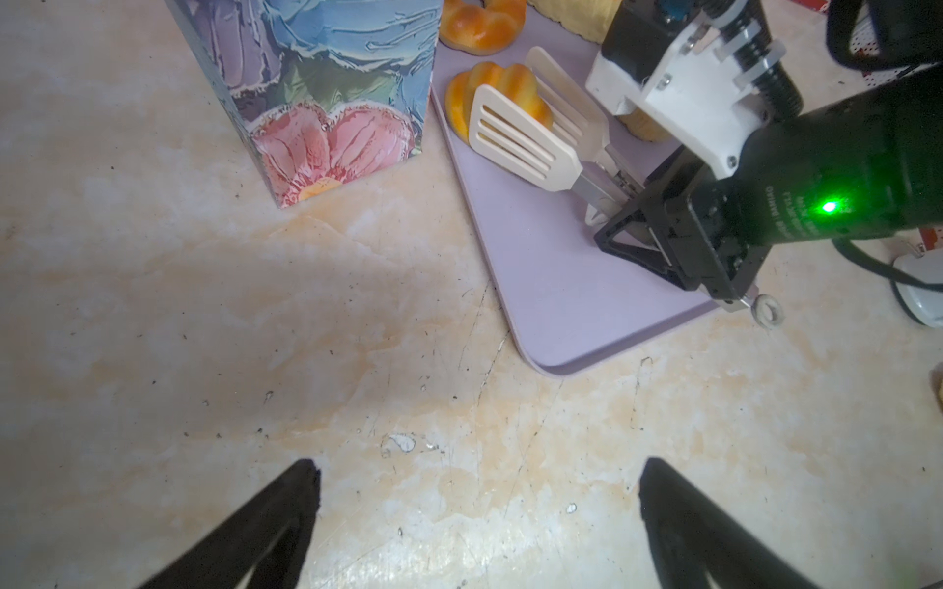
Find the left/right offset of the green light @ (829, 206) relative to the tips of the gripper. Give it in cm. 15.6 centimeters right
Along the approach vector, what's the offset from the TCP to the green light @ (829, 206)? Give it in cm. 8.2 centimeters
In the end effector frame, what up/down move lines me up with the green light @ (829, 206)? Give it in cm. 5.3 centimeters up
